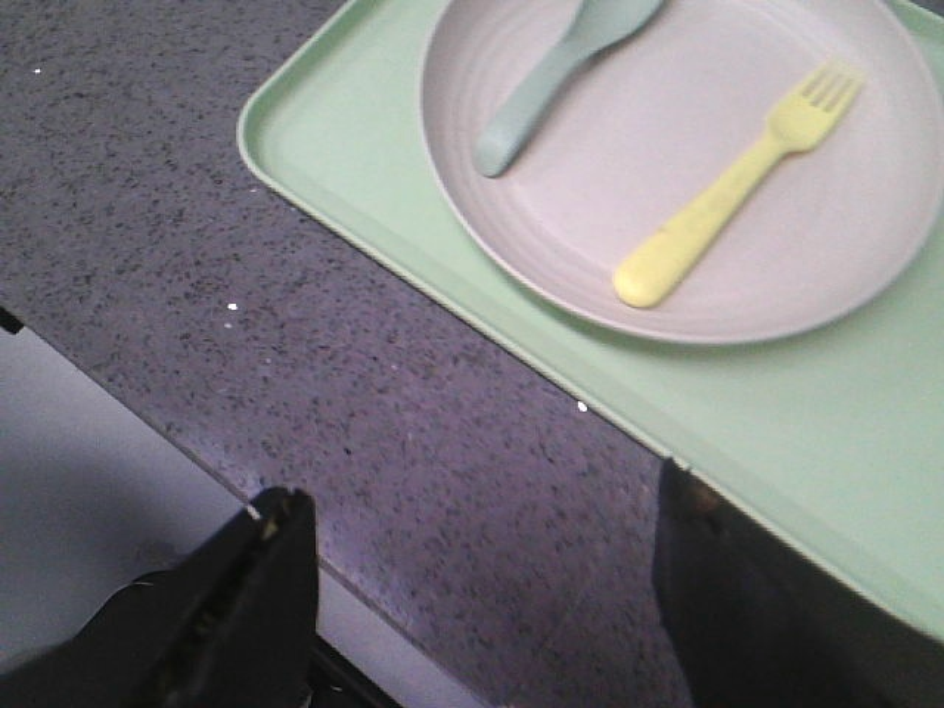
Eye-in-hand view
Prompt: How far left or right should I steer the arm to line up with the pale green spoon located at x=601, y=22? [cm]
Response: right: 6.0 cm

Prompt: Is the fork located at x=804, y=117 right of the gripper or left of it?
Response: right

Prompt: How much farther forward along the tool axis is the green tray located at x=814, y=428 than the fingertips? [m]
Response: 0.163 m

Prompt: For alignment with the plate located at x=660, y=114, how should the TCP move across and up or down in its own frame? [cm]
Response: right: 8.7 cm, up: 4.8 cm

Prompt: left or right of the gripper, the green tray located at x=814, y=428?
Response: right

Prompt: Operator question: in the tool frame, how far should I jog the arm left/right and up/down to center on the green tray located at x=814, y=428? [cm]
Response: right: 13.4 cm, down: 6.6 cm

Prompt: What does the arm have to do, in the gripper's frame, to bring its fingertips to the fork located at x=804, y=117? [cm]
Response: right: 15.3 cm, up: 4.7 cm, forward: 26.1 cm

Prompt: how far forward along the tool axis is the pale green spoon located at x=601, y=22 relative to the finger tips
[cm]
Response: 29.0 cm

